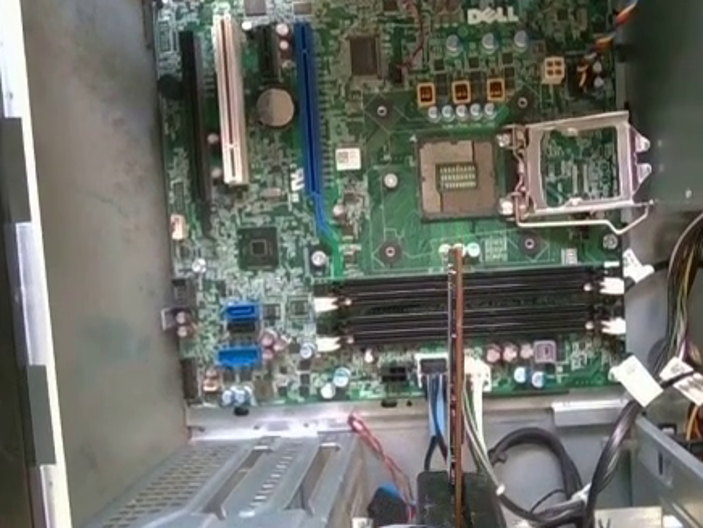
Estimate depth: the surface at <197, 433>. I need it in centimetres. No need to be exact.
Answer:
37 centimetres
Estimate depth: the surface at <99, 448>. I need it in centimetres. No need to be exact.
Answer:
28 centimetres
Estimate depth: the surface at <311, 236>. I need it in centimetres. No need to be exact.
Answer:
35 centimetres
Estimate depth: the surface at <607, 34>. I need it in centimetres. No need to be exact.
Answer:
33 centimetres
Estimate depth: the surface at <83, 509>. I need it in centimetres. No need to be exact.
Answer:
26 centimetres
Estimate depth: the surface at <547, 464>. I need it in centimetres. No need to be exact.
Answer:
35 centimetres
